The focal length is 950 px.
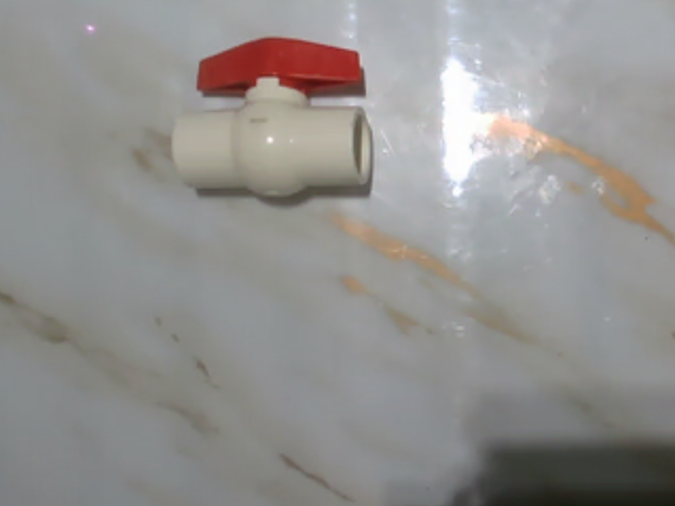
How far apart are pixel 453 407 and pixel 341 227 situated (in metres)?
0.095

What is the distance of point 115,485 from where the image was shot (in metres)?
0.445

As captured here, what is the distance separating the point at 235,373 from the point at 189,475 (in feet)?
0.164

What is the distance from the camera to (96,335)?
0.447 metres

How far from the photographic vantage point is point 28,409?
0.451m

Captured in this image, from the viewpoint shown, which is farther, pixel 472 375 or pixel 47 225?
pixel 47 225

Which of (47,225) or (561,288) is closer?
(561,288)

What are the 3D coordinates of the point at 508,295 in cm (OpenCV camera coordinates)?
(7.6, 1.9, 42.1)

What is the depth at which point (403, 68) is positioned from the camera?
1.406ft

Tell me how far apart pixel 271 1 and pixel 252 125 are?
0.232 feet

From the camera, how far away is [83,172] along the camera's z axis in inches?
17.66

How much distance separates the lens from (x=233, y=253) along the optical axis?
438mm

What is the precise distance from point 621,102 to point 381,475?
0.198m

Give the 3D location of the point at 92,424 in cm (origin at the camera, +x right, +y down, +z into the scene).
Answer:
(-10.8, 7.7, 44.6)

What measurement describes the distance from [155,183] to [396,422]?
0.151 meters

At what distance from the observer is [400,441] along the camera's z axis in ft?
1.400

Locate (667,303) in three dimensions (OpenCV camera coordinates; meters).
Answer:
(0.146, 0.022, 0.411)

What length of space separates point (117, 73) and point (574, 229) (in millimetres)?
215

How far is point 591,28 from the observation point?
41.7cm

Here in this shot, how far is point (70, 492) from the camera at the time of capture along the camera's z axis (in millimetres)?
447
